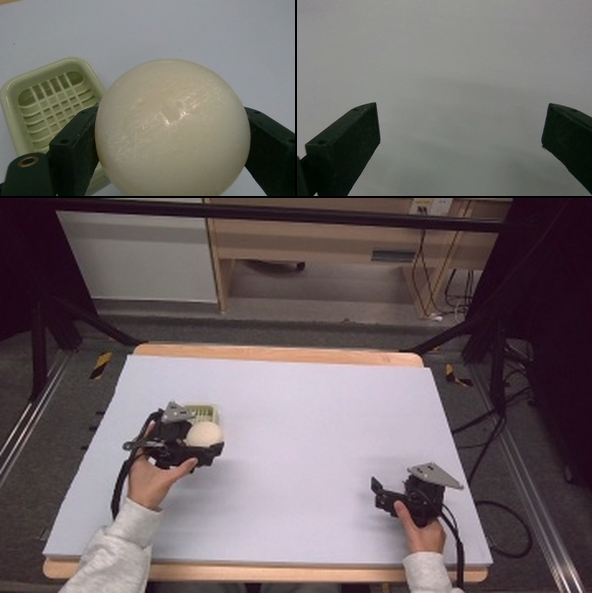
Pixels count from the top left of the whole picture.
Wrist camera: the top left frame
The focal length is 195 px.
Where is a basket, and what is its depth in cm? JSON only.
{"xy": [48, 105], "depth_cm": 19.0}
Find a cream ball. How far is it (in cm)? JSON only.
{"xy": [172, 134], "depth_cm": 6.9}
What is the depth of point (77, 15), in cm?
28.1
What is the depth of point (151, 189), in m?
0.067
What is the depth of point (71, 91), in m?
0.200
